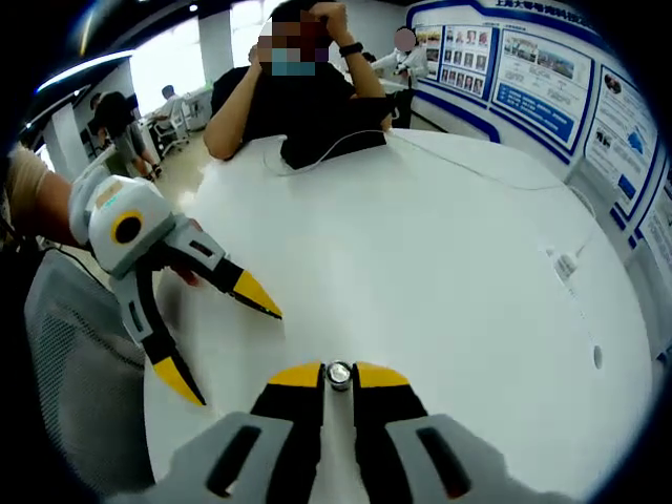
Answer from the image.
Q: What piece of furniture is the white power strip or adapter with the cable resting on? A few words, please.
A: On the white table
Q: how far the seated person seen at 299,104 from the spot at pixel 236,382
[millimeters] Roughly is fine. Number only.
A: 586
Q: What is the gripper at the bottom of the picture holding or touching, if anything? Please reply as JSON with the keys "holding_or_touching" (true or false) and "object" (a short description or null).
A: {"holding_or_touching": true, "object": "small round silver metallic object"}
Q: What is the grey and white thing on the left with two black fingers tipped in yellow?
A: It is another gripper, with its two fingers spread open.
